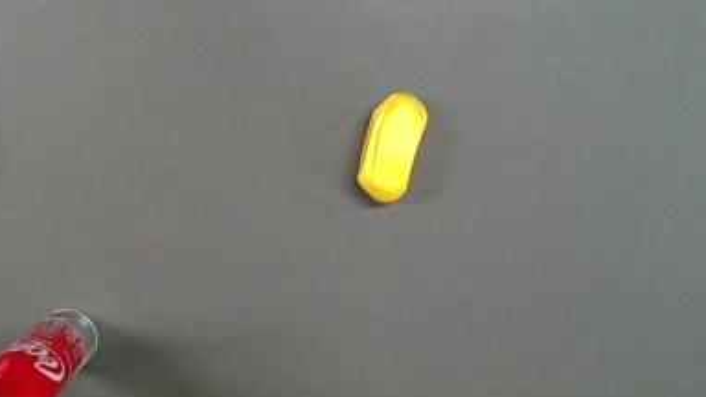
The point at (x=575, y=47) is 0 millimetres above the table.
